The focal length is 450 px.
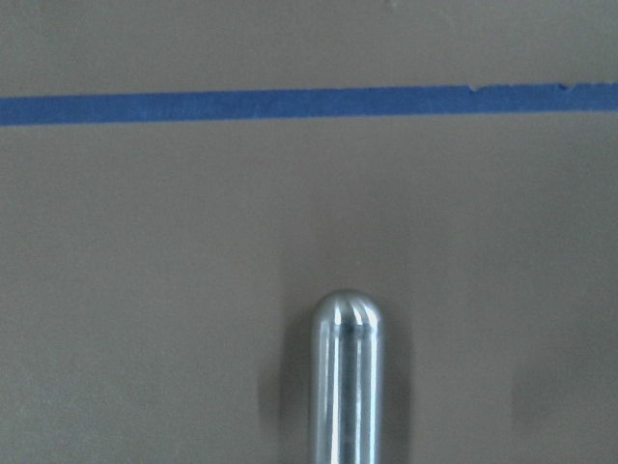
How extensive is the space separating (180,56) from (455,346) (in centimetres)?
14.1

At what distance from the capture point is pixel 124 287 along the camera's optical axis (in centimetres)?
16.2

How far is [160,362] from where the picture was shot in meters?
0.164

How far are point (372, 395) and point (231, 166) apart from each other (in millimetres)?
92

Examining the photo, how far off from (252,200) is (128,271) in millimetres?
51

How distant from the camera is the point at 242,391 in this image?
0.165 m

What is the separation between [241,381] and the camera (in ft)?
0.541

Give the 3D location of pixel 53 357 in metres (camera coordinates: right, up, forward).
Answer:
(-0.094, -0.045, 0.164)

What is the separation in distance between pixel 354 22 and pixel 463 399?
0.140 m

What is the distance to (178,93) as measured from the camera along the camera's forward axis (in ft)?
0.512

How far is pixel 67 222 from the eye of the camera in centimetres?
16.0

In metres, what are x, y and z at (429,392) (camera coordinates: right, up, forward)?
(0.044, -0.058, 0.165)

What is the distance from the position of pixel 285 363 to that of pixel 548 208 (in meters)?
0.109

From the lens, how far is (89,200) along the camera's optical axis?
0.159m

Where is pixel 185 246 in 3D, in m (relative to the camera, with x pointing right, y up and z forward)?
(-0.044, -0.004, 0.161)

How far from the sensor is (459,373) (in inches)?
6.46

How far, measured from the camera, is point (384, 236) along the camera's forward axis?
0.524ft

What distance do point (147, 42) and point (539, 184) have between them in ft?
0.477
